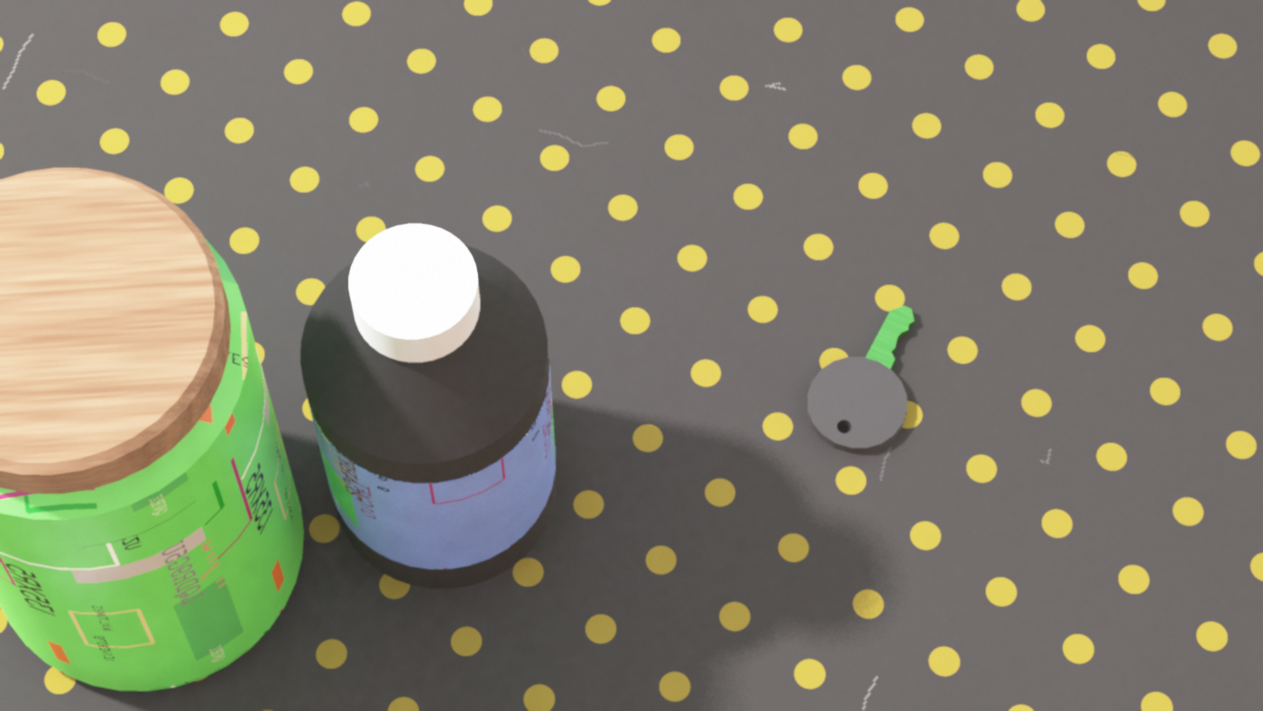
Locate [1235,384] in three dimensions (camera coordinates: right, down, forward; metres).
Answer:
(0.167, 0.008, 0.808)

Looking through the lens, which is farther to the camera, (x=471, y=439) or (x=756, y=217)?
(x=756, y=217)

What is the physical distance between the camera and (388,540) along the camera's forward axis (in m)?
0.76

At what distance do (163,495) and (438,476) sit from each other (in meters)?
0.08

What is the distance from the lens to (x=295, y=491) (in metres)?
0.77

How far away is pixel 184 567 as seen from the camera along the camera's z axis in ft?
2.30

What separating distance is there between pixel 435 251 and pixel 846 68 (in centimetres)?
20.6

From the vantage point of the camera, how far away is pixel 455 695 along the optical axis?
2.529 ft

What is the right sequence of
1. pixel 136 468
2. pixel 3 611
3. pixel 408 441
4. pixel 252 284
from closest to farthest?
pixel 136 468 < pixel 408 441 < pixel 3 611 < pixel 252 284

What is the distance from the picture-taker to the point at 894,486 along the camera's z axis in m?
0.80

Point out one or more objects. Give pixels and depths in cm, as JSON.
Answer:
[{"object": "bottle", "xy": [432, 408], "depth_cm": 69.8}, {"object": "key", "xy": [861, 393], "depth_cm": 80.3}]

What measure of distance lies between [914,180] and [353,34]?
0.17m

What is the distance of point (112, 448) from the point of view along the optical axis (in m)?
0.64

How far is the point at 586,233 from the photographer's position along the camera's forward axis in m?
0.83

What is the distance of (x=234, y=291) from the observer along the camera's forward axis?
67.9 centimetres

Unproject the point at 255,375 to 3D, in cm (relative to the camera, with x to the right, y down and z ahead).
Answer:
(-8.8, 0.5, 68.6)

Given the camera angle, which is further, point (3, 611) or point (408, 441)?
point (3, 611)
